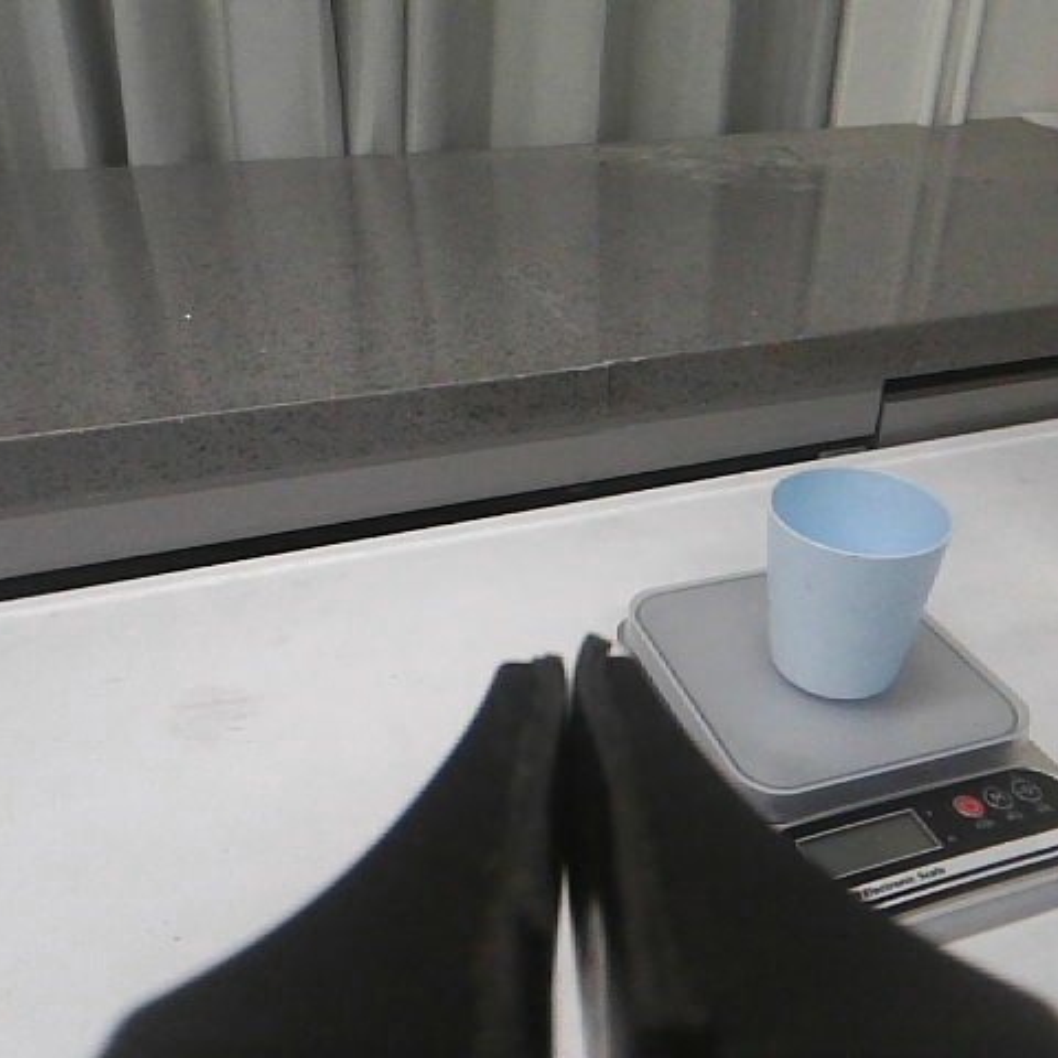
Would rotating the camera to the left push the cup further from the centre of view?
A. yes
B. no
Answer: A
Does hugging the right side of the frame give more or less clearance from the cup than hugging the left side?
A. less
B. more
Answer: A
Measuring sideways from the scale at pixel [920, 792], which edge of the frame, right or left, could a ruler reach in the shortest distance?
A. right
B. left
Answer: A
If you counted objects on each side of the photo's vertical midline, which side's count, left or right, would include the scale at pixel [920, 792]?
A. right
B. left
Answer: A
